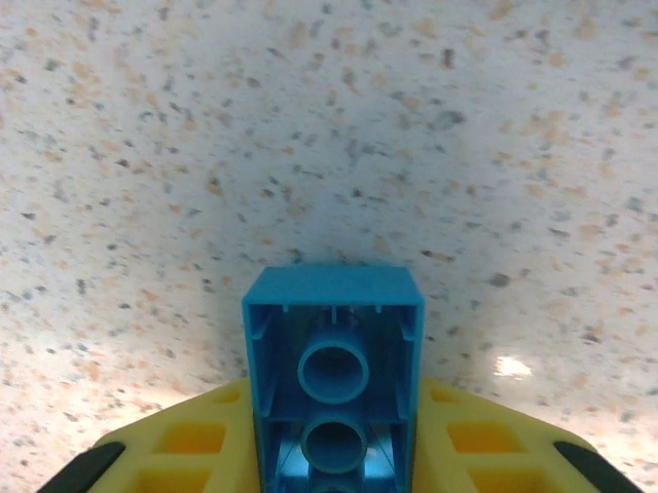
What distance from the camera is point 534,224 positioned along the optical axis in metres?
0.085

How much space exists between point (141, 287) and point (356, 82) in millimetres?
72

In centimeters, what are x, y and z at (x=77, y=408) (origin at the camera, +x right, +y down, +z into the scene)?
(-7.3, 4.5, 11.5)

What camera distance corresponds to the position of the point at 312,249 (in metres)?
0.094

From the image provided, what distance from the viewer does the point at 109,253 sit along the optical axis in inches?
3.99

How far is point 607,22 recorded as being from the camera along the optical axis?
0.075 m

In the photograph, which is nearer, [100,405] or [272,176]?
[272,176]

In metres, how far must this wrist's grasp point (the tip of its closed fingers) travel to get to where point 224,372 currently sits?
0.031

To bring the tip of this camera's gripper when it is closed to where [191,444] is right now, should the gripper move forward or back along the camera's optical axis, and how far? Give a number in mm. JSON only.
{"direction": "back", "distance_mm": 22}

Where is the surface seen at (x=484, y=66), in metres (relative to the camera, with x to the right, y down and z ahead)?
(0.031, -0.037, 0.080)

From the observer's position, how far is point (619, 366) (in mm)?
90

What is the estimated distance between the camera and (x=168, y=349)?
0.106m

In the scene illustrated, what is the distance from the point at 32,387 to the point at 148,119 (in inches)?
3.39

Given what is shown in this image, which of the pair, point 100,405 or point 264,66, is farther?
point 100,405

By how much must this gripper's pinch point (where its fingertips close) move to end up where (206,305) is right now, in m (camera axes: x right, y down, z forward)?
(-0.033, -0.021, 0.008)

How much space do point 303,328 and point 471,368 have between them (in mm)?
41

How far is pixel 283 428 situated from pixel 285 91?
7.2 cm

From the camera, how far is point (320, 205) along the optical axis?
3.58 inches

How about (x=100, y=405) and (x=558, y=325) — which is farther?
(x=100, y=405)

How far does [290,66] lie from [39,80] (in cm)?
6.0

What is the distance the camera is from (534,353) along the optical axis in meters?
0.092

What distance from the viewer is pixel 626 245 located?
8.4 centimetres

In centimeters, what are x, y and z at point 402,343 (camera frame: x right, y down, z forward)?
(1.4, 1.8, 7.9)

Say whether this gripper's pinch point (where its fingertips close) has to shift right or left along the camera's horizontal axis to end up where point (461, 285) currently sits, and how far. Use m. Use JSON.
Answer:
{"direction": "right", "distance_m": 0.028}

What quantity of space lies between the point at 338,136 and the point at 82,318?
83 millimetres
